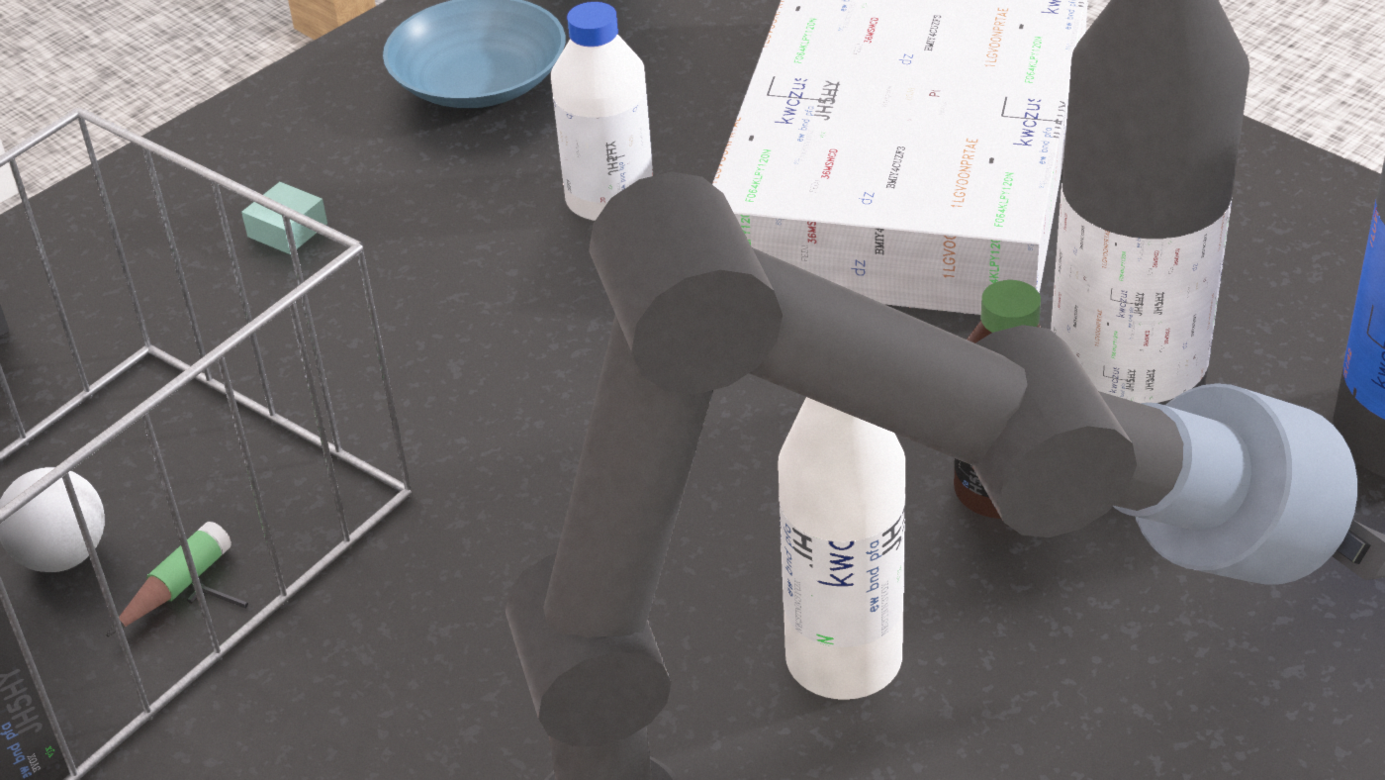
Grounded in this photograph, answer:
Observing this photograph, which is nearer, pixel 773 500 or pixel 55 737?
pixel 55 737

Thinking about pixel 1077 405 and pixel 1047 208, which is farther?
pixel 1047 208

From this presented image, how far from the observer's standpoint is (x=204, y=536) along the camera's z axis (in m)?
1.180

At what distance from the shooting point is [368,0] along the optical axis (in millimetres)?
3048

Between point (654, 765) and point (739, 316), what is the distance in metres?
0.312

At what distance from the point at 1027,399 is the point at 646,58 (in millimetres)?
754

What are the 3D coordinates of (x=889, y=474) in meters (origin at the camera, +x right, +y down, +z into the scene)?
(0.092, 0.039, 1.007)

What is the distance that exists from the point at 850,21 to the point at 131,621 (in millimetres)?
620

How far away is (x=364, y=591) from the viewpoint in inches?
46.02

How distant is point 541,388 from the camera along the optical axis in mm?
1282

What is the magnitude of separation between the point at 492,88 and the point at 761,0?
0.708ft

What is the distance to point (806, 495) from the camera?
1007mm

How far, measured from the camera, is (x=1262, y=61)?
293.7 cm

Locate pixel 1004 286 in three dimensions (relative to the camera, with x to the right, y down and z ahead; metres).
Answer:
(0.161, -0.053, 1.119)

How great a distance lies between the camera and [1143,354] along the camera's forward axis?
1162mm

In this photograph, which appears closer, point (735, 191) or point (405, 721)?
point (405, 721)

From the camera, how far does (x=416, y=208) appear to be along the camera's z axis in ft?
4.655

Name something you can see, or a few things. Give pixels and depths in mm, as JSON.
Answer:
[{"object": "ball", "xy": [50, 524], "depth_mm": 1155}, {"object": "bowl", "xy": [474, 51], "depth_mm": 1545}]
